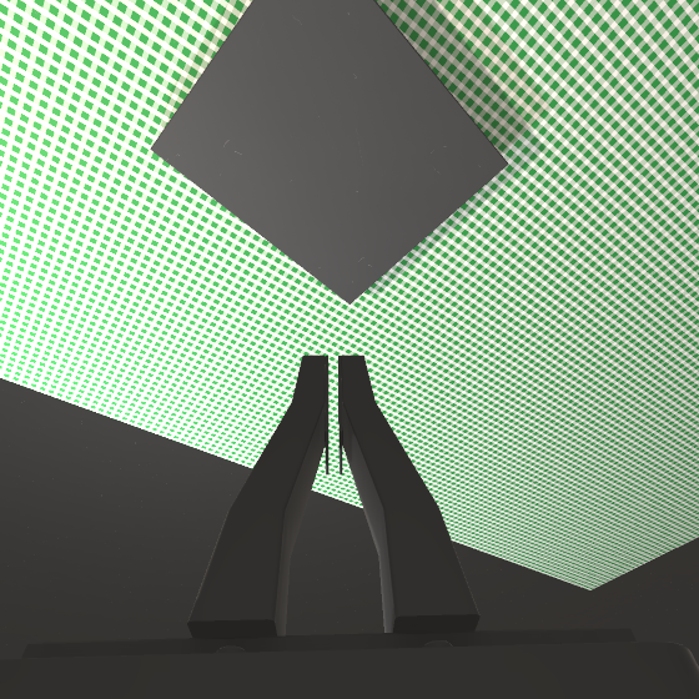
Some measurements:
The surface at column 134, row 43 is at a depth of 0.312 meters.
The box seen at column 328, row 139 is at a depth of 0.335 meters.
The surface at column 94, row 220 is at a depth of 0.385 meters.
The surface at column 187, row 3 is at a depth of 0.300 meters.
